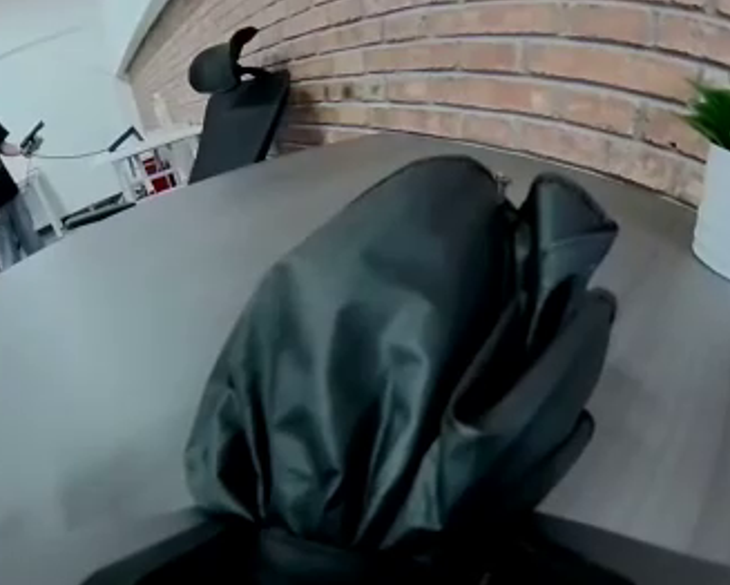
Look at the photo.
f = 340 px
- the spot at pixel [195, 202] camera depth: 16.5 in.
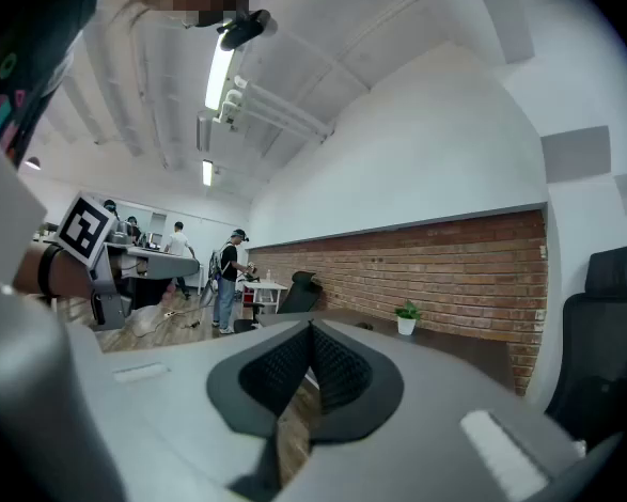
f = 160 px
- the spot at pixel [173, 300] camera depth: 104.1 in.
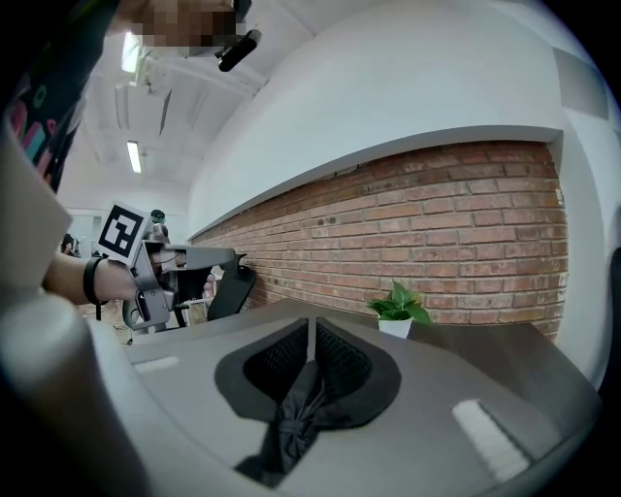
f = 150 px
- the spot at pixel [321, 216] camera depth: 28.9 in.
